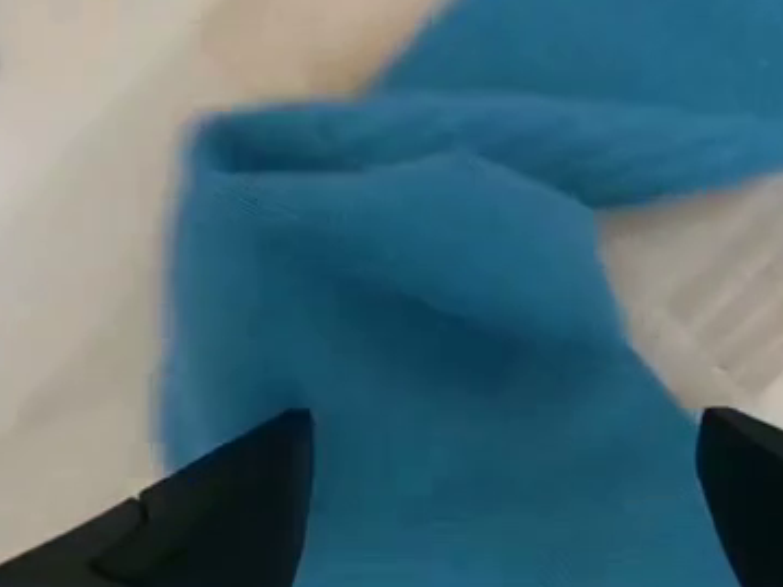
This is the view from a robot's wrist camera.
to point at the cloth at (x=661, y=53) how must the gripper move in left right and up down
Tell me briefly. You'd go 3.8 centimetres right and 5.6 centimetres up.
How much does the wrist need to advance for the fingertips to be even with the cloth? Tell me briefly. 6.6 centimetres.
